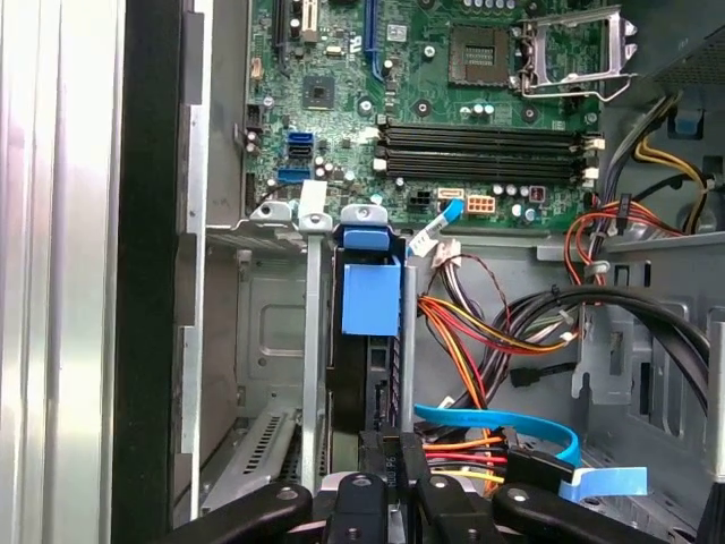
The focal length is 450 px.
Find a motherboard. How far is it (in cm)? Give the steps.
Pixel: (389, 101)
Edge pixels: (247, 115), (597, 115)
Span in the image = 597 - 247 = 350 px
Physical span ≈ 24.0 cm
Depth = focal length × physical span / span in the image = 450 × 24.0 / 350 = 30.9 cm
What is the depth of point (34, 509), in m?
0.32
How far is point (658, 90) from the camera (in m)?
0.29
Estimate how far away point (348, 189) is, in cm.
30.2
